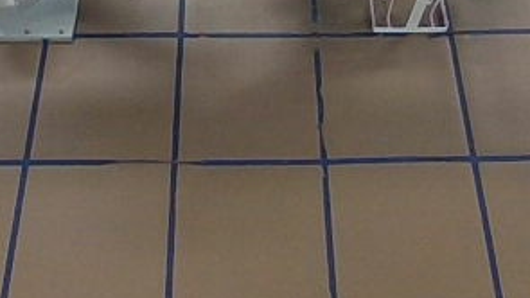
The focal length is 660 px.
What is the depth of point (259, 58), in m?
1.157
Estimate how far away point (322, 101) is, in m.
1.115
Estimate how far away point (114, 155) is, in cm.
107.3
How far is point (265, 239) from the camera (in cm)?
100.1
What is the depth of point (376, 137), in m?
1.081
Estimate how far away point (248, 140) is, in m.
1.083
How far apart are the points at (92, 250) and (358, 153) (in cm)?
43.9
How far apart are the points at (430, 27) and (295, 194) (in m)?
0.396
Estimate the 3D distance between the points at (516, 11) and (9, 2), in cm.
90.9
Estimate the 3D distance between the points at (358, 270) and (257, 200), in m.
0.182
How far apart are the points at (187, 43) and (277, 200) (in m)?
0.323
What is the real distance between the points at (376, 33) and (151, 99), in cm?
41.2
